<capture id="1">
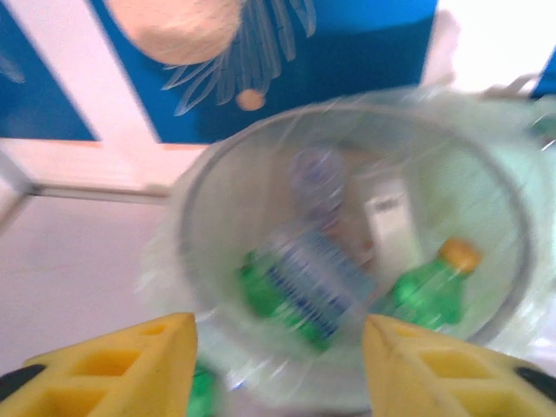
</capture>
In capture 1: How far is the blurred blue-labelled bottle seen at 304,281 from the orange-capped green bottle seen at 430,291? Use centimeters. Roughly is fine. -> 10cm
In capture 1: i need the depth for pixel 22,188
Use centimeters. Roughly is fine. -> 77cm
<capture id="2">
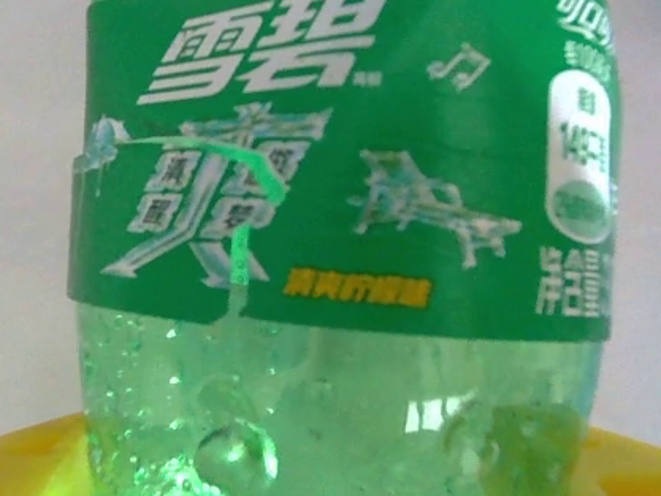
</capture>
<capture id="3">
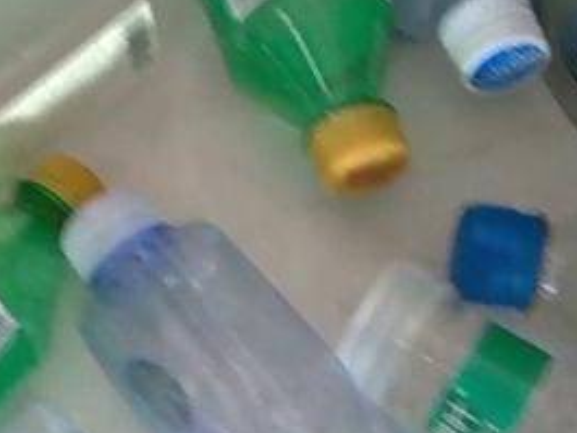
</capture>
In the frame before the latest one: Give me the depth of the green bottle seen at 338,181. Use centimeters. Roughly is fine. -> 6cm
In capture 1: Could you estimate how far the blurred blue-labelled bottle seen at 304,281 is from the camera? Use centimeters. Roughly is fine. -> 28cm
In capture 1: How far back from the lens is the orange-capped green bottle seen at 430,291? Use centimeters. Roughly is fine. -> 28cm
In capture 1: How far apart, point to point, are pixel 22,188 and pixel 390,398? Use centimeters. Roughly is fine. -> 93cm
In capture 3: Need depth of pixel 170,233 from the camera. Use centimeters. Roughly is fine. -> 26cm
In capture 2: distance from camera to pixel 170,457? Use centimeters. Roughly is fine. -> 7cm
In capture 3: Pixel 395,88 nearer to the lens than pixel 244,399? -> no
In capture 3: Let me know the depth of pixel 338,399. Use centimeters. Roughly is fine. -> 23cm
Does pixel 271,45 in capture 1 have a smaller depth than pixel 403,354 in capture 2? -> no
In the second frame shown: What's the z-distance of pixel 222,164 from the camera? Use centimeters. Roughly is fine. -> 6cm
